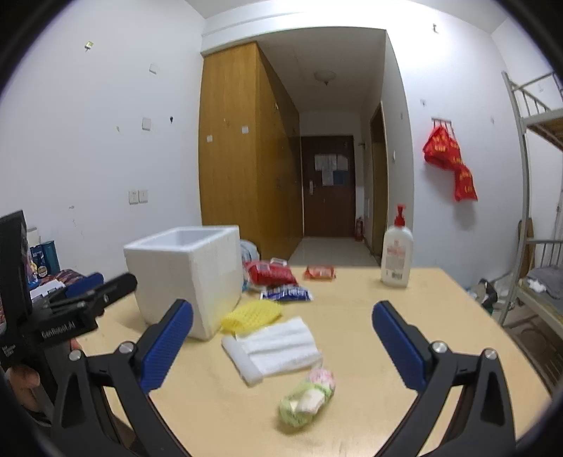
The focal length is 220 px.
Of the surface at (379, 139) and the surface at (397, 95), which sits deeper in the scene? the surface at (379, 139)
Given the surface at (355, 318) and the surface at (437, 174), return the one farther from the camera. the surface at (437, 174)
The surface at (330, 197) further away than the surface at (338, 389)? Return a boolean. true
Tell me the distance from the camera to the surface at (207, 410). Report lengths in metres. 0.18 m
